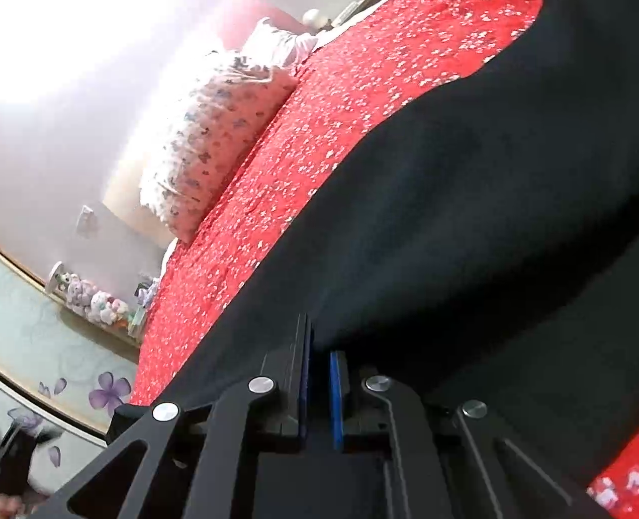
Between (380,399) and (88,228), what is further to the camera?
(88,228)

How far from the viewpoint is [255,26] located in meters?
1.279

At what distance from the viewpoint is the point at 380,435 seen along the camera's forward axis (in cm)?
6.3

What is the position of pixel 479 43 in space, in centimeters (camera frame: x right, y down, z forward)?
(12.9, -17.1, 17.9)

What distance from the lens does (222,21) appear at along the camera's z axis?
1.259m

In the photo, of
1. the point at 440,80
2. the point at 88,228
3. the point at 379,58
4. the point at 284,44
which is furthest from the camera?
the point at 88,228

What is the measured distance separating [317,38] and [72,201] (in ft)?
5.854

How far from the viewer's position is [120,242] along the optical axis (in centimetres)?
171.7

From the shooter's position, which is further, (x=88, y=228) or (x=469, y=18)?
(x=88, y=228)

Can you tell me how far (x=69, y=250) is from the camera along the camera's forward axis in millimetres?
1651

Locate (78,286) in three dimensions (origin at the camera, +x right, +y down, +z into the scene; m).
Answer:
(-1.621, 0.205, 1.625)

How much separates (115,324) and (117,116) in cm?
134.2

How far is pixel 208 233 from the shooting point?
82.1 centimetres

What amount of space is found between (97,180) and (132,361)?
1.271 meters

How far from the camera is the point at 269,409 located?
0.072 metres

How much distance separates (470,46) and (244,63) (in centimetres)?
89.2

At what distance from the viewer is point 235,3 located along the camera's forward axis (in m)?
1.221

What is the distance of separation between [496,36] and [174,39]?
1.830 m

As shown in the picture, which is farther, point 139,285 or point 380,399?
point 139,285

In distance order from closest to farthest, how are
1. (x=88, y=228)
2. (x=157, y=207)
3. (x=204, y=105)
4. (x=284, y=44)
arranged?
(x=204, y=105), (x=157, y=207), (x=284, y=44), (x=88, y=228)

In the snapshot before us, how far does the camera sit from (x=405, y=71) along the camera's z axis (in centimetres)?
26.5

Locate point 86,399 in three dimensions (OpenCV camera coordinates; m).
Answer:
(-1.418, 0.875, 1.358)

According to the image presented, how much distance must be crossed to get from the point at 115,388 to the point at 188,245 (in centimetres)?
133.0
